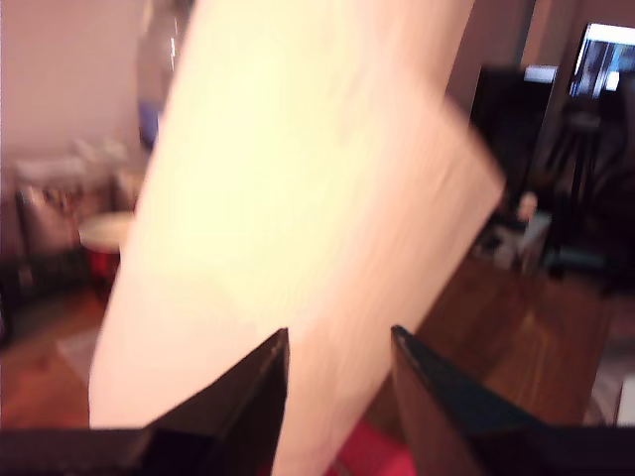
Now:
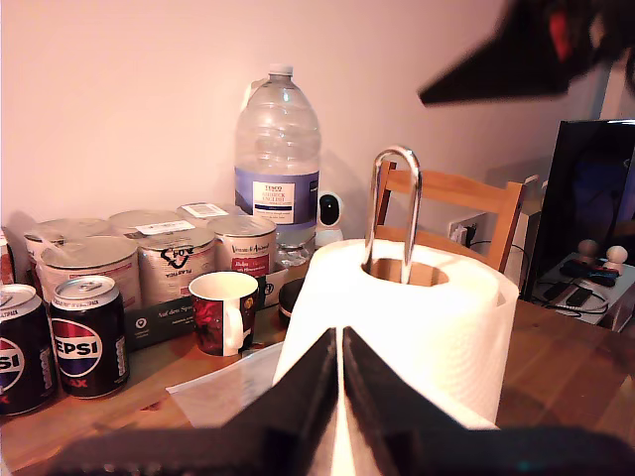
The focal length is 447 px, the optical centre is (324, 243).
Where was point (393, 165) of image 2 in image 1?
hidden
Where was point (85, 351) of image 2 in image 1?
out of view
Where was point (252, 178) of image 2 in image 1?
[158, 111]
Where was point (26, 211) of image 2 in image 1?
out of view
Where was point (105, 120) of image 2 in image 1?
out of view
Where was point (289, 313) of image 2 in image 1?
hidden
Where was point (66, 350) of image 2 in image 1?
out of view
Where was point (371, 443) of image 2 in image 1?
on the gripper
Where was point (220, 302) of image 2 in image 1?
[116, 247]
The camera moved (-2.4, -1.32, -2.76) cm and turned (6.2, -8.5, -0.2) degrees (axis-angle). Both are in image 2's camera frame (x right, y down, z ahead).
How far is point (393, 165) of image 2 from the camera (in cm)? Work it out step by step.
Same point in image 1: hidden, so can't triangulate
Depth by eye ≈ 100.3 cm
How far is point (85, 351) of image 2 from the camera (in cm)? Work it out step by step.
Same point in image 1: out of view, so can't triangulate
Depth by eye ≈ 43.5 cm
